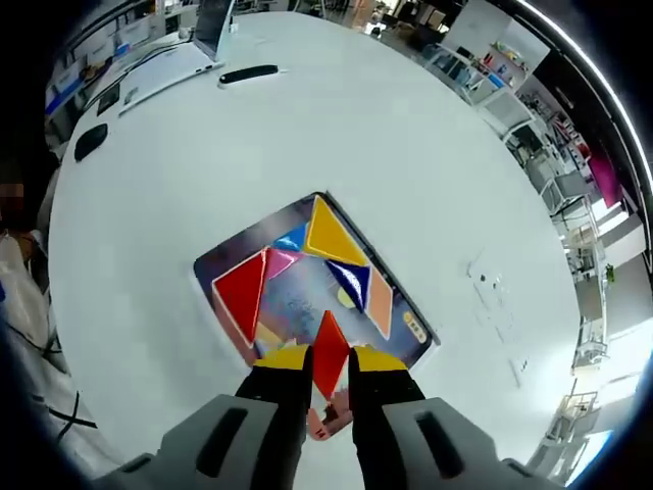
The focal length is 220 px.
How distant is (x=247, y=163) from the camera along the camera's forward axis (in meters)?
0.232

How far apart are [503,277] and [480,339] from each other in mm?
126

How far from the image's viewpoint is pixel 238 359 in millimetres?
162

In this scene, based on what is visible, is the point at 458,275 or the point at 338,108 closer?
the point at 458,275

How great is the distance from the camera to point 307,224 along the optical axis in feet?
0.667

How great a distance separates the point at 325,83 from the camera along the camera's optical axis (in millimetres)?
334

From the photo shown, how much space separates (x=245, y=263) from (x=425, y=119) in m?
0.442

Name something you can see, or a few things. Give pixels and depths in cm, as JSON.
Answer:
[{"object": "pattern sheet", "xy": [305, 296], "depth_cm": 17.8}]

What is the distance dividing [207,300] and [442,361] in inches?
10.18

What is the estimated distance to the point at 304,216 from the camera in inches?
8.09

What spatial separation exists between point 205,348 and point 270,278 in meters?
0.095

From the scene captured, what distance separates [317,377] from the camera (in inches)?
4.40

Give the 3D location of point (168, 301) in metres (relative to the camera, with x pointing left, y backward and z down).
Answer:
(0.157, -0.163, 0.054)

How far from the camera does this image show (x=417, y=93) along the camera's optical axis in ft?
1.388

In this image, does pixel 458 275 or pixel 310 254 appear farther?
pixel 458 275

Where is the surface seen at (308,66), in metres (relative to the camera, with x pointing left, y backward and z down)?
(0.047, -0.352, -0.395)

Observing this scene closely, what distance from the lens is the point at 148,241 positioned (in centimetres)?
17.4

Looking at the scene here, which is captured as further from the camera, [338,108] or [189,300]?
[338,108]
